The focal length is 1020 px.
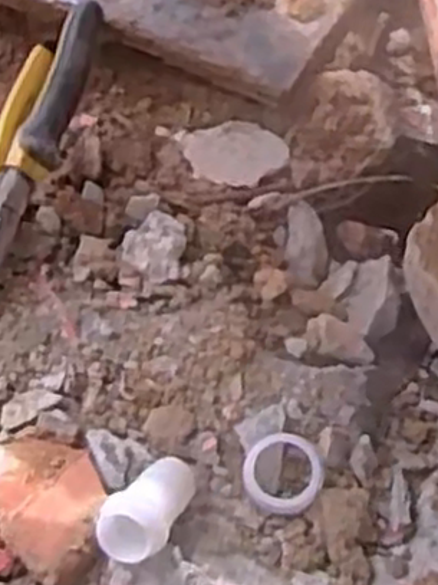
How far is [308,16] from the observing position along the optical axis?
60.5 cm

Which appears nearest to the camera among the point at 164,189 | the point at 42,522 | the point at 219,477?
the point at 42,522

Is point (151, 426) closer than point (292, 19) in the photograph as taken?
Yes

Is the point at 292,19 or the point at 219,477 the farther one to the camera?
the point at 292,19

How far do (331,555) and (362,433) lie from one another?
65 millimetres

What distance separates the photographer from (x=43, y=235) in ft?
1.80

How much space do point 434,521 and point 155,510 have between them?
0.14m

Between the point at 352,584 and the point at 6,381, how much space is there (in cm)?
18.8

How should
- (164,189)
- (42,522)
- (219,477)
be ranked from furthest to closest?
(164,189), (219,477), (42,522)

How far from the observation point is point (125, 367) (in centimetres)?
51.3

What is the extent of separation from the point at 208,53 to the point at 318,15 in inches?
2.81

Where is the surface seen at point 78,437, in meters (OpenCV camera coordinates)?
(-0.065, 0.068, 0.483)

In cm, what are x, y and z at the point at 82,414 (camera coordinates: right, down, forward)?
(-6.4, 5.8, 49.2)

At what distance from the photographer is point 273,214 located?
0.58 m

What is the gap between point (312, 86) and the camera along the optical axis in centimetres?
59.7

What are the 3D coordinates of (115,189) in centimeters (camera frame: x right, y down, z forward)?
(-5.6, -5.7, 57.3)

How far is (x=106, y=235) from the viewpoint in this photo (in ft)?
1.83

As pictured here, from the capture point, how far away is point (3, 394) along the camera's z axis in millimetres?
492

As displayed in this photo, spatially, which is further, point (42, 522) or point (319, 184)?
point (319, 184)

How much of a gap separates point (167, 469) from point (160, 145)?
0.21 meters

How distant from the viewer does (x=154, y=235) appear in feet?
1.80

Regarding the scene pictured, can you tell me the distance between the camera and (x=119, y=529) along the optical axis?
1.415ft

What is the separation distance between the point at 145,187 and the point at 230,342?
106 millimetres
